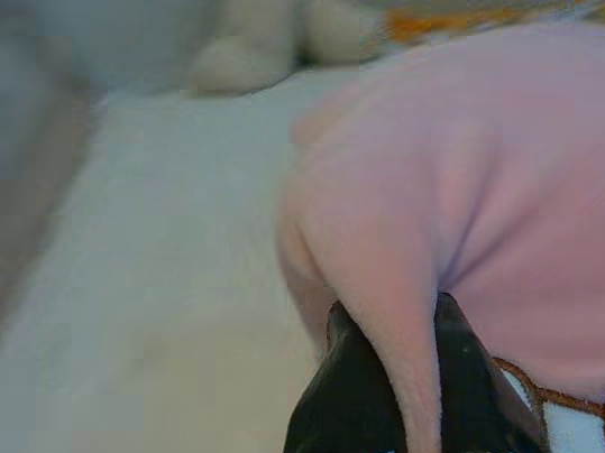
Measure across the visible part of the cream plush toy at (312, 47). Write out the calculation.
Physical span ≈ 38.1 cm
Edges: (205, 47), (381, 47)
Span in the image = 381 - 205 = 176 px
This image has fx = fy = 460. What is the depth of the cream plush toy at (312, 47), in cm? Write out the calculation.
Depth = focal length × physical span / span in the image = 460 × 38.1 / 176 = 99.6 cm
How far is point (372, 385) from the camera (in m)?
0.062
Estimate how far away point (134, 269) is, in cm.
50.7
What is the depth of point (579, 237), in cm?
11.4
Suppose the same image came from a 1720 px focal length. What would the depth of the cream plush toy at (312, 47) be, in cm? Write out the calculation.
Depth = focal length × physical span / span in the image = 1720 × 38.1 / 176 = 372.3 cm
